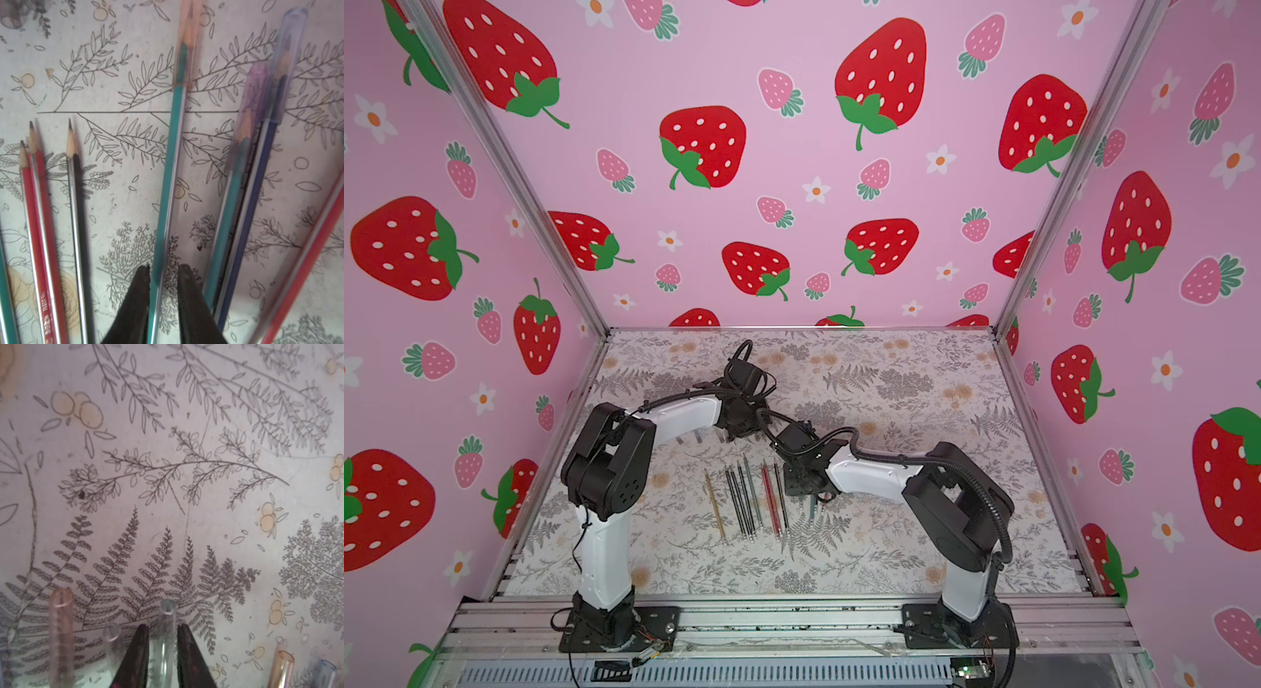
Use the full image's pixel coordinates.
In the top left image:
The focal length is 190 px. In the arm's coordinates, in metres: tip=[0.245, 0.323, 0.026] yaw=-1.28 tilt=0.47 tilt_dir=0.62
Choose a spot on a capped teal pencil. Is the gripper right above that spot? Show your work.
Capped teal pencil: pixel (172, 166)
Where the gripper would land: (166, 268)
Offset right in the image: about 0.003 m
Offset up in the image: about 0.052 m
Image right, in the arm's axes = (cos(yaw), sin(yaw)) = (cos(-1.28), sin(-1.28)) = (0.287, -0.958)
Image up, in the arm's axes = (-sin(yaw), cos(yaw)) = (0.958, 0.287)
Move = offset right * image right + offset up * image up = 0.003 * (0.287, -0.958) + 0.052 * (0.958, 0.287) = (0.051, 0.012) m
Goal = tip + move = (0.245, 0.323) + (0.051, 0.012) = (0.296, 0.335) m
Distance to move = sqrt(0.051^2 + 0.012^2) = 0.052 m
Lined up (within 0.02 m)? 0.052 >= 0.02, so no
